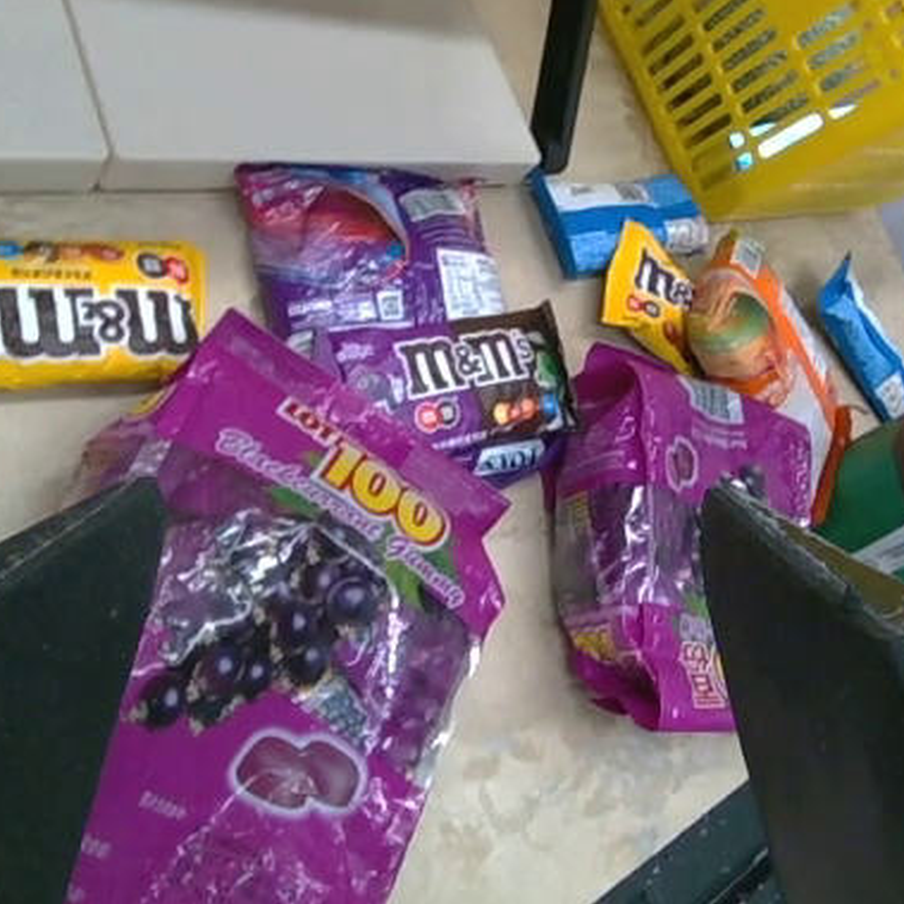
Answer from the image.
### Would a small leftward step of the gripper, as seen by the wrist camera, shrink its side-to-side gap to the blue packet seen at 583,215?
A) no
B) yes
A)

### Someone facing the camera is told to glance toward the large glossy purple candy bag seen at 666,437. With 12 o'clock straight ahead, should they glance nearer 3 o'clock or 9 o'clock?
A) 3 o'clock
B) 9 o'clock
B)

